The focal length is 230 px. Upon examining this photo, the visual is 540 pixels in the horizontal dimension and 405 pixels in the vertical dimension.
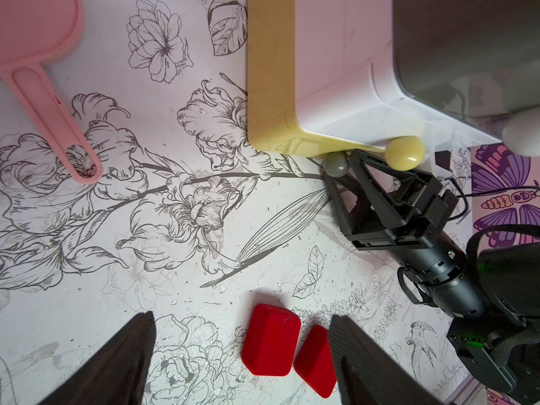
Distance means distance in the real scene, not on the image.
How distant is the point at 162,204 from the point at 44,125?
0.093 m

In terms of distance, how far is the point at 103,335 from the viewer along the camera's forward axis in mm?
163

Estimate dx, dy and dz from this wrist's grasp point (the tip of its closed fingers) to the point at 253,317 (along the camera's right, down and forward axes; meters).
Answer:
(-0.008, 0.062, 0.142)

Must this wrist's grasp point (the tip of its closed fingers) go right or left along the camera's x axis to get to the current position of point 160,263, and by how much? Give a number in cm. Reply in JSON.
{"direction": "left", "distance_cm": 8.4}

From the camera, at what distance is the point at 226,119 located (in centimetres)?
22.4

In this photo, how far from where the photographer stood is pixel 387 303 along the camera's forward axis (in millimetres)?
394

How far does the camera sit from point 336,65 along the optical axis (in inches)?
6.04

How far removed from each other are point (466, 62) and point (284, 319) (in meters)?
0.224

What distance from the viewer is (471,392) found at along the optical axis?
0.599 meters

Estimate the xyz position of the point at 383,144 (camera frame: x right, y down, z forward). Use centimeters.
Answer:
(10.4, -5.1, 22.5)

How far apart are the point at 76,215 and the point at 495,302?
357mm

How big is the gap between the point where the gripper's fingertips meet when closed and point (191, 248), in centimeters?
12.5

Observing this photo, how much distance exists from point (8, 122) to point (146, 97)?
0.298 ft

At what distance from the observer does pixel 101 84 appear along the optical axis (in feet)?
0.527

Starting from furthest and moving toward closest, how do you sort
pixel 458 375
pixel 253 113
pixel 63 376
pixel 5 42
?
pixel 458 375 > pixel 253 113 > pixel 63 376 > pixel 5 42

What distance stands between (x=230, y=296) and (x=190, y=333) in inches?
1.86

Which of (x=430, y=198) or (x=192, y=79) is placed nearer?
(x=192, y=79)

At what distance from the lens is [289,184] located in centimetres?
27.1

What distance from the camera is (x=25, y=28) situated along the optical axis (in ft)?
0.426

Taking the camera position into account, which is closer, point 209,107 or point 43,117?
point 43,117

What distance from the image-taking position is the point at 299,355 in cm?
27.7

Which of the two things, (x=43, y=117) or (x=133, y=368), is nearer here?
(x=133, y=368)

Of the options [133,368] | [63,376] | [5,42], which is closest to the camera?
[133,368]

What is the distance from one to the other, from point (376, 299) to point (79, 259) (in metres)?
0.390

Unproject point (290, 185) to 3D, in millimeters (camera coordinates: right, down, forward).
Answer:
(23, -20, 273)

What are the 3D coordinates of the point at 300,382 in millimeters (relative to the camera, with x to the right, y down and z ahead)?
(35, 202, 283)

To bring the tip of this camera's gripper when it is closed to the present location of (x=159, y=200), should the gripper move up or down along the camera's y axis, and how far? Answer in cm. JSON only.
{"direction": "up", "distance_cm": 5.1}
